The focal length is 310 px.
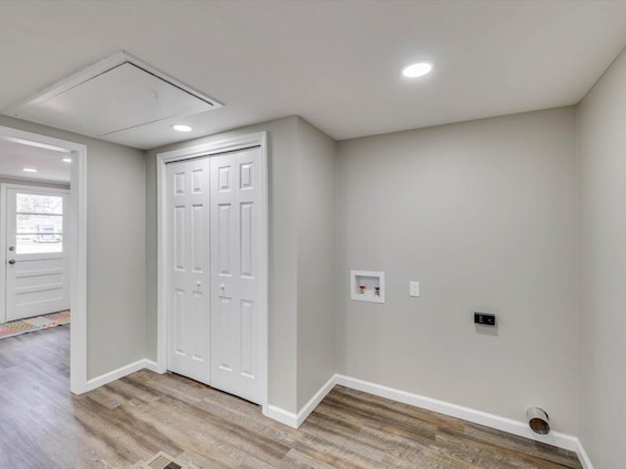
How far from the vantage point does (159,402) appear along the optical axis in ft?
8.51

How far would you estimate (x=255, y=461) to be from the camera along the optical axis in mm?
1961

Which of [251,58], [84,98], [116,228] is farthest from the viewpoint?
[116,228]

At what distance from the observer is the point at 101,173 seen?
2.86 metres

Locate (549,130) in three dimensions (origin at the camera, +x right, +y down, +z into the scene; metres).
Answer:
(1.67, -0.74, 2.23)

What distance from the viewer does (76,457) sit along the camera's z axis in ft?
6.37

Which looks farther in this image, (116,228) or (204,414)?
(116,228)

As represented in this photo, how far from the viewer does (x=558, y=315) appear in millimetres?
2204

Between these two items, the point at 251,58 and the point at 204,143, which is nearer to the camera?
the point at 251,58

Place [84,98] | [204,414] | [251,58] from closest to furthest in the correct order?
[251,58]
[84,98]
[204,414]

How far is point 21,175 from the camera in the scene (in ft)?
15.3

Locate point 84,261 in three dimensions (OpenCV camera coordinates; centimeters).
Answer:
(-208, 24, 270)

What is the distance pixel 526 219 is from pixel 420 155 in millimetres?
918

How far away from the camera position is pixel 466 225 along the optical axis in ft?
8.09

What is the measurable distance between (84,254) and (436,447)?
3.25 m

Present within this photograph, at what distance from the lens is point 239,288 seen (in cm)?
265

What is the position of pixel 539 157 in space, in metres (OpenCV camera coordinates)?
(1.62, -0.55, 2.26)

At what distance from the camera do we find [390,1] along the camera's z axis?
1183mm

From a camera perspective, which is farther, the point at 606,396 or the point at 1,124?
the point at 1,124

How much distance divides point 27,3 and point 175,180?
1.94m

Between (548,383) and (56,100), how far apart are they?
3.91 metres

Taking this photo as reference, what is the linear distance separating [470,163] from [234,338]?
2451 millimetres

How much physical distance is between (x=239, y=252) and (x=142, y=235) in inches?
52.9
